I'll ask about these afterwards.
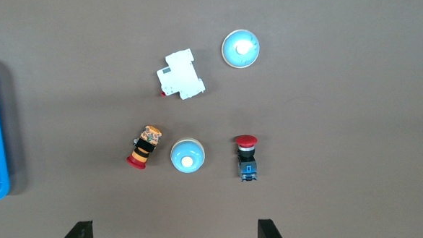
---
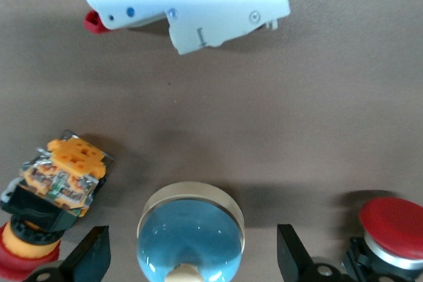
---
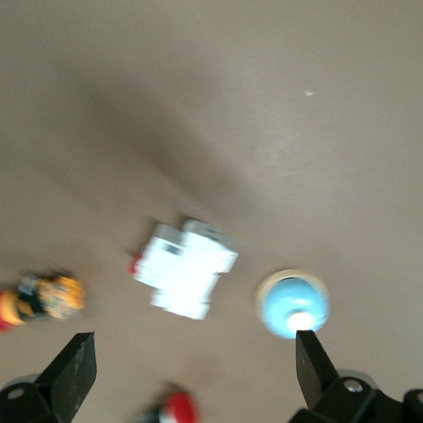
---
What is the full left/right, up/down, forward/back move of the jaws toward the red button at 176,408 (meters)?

Left 0.029 metres, then down 0.159 metres, then forward 0.163 metres

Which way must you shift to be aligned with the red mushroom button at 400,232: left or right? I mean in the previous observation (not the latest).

Right

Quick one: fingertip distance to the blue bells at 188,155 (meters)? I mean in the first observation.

0.331 metres

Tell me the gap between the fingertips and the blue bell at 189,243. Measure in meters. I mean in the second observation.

0.023 metres

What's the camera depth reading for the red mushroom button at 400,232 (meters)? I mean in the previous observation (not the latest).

0.133 metres

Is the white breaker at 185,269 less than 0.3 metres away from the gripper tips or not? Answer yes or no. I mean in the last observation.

Yes

